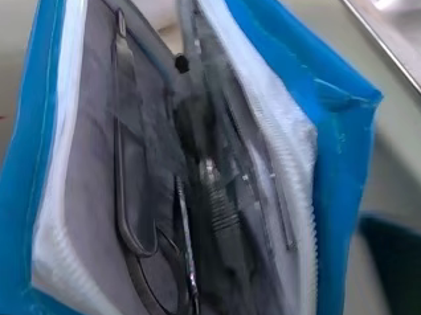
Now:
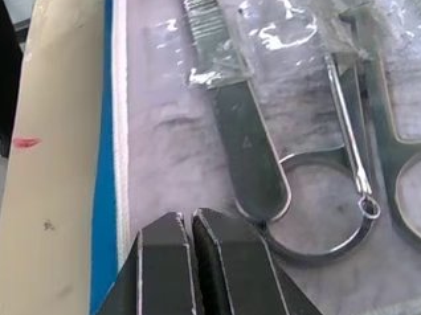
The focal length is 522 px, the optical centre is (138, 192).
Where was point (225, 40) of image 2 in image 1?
hidden
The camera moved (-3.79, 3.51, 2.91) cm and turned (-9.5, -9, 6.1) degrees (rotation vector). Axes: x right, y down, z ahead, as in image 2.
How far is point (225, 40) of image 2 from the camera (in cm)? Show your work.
Same point in image 1: hidden, so can't triangulate
Estimated depth ≈ 13.5 cm
